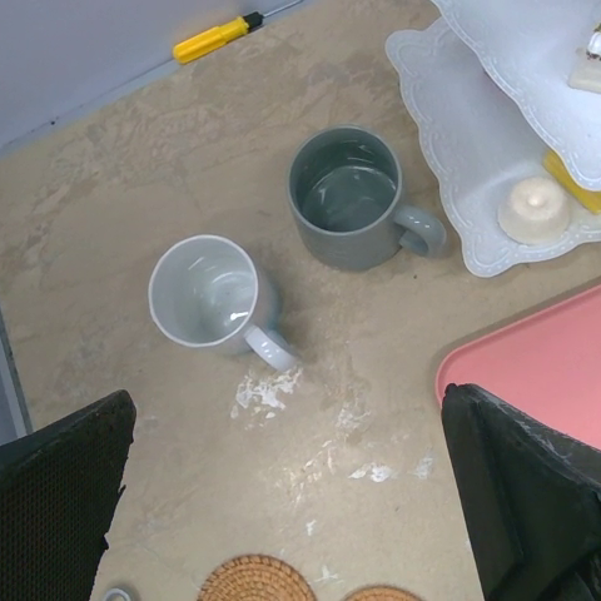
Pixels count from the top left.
What is the distance between the camera and the white mug at column 212, row 293?
Answer: 490 mm, roughly.
Would the grey mug at column 341, row 205 remain out ahead of the end effector after it moves 750 mm forward?
Answer: Nope
Which direction and how far sideways to align the fingertips with the grey mug at column 341, row 205?
Answer: My estimate is 23 mm right.
Is the white mug at column 212, row 293 on the left or right of the gripper as seen in the photo?
Answer: Left!
